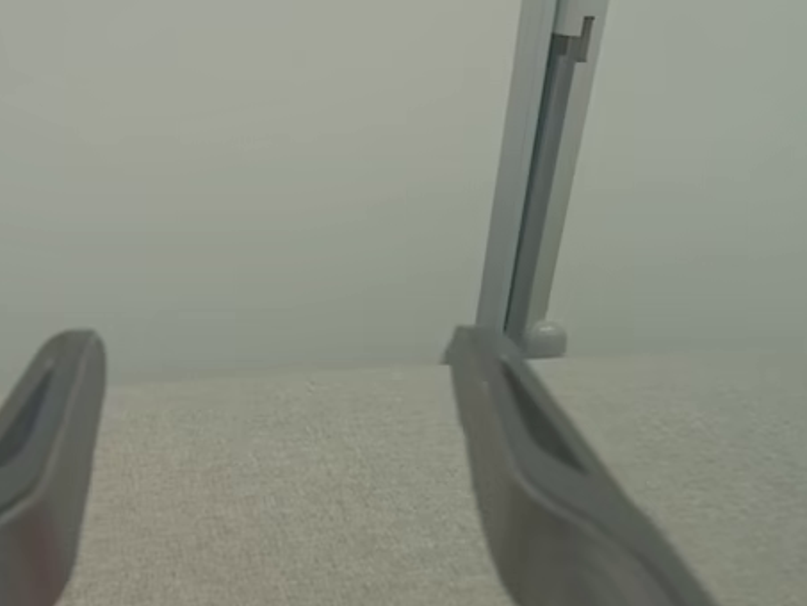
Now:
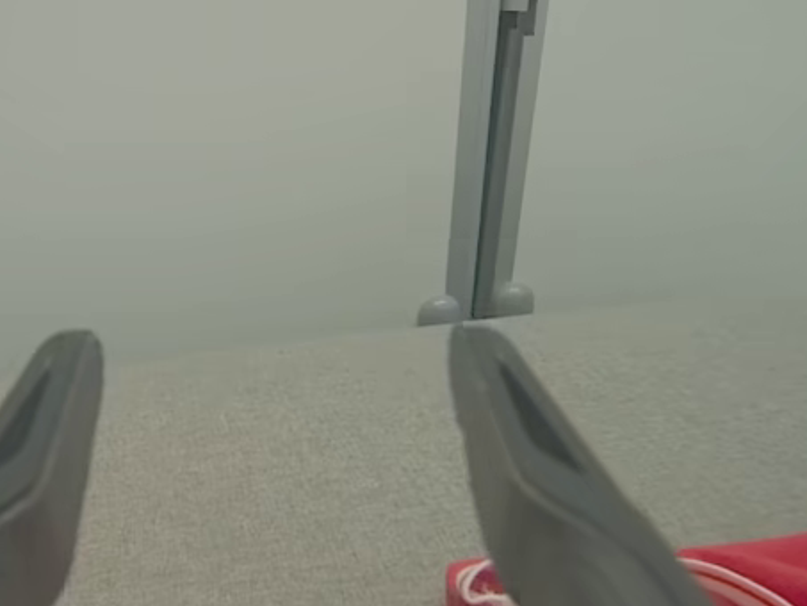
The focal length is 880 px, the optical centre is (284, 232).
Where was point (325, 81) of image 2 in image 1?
[363, 96]
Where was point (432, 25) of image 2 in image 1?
[480, 44]
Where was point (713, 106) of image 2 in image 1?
[765, 148]
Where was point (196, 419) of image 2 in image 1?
[221, 455]
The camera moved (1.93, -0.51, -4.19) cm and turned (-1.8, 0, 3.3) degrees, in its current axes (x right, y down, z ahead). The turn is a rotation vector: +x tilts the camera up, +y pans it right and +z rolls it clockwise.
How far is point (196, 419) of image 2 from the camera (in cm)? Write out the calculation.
Match in image 1: (221, 455)
Lens distortion: small
Corrected for the turn = (221, 455) rotated by (1.8, 0, -3.3) degrees = (234, 429)
Parallax in x = 234 − 196 = 38 px
Pixels from centre = 234 − 284 = -50 px
Depth = (focal length × move right − pixels from centre × move ahead) ÷ parallax = (880 × 1.93 − (-50) × (-4.19)) ÷ 38 = (1698.4 − 209.5) ÷ 38 = 1488.9 ÷ 38 = 39.2 cm
